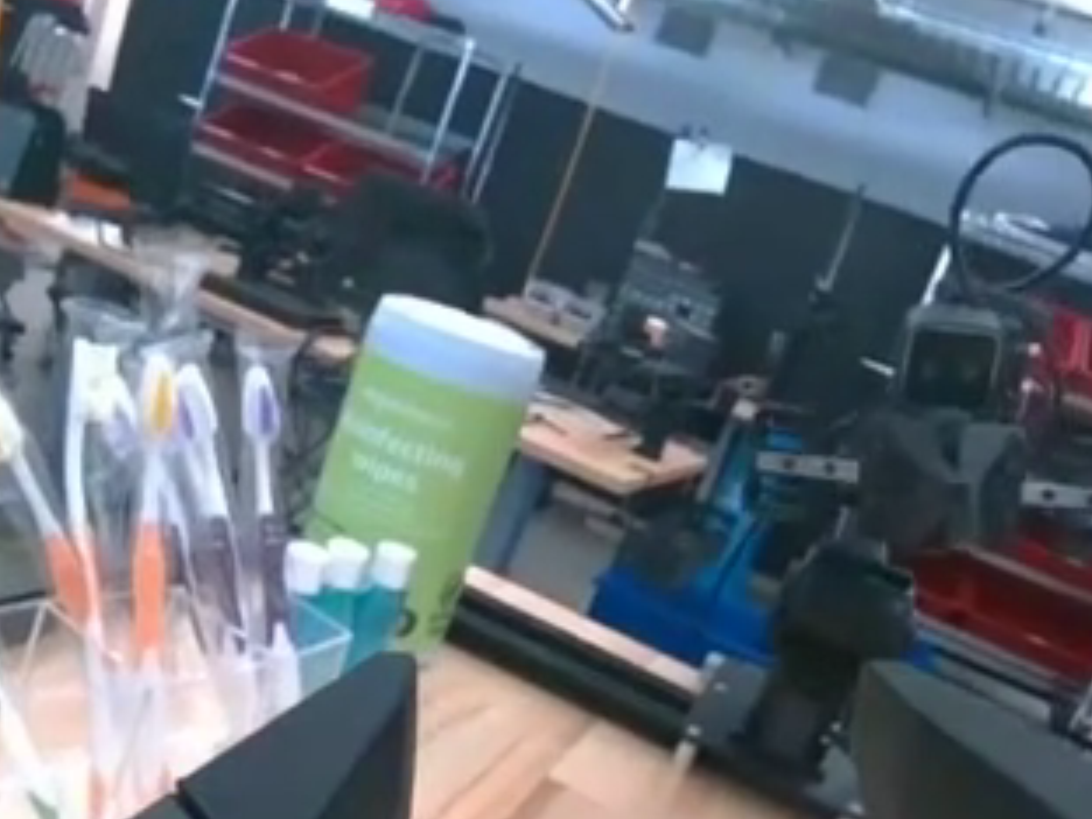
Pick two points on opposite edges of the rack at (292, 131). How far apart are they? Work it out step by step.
True size: about 129.8 cm
Opposite edges: (210, 61), (499, 134)
Size in pixels = sqrt((499 - 210)^2 + (134 - 61)^2) = 298 px
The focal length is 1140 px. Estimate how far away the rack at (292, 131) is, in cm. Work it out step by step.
Depth = focal length * true size / size in pixels = 1140 * 129.8 / 298 = 496.6 cm
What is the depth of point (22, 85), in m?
2.508
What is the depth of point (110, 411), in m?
0.430
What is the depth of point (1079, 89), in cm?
424.3
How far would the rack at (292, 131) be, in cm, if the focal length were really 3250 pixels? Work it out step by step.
Depth = focal length * true size / size in pixels = 3250 * 129.8 / 298 = 1415.6 cm
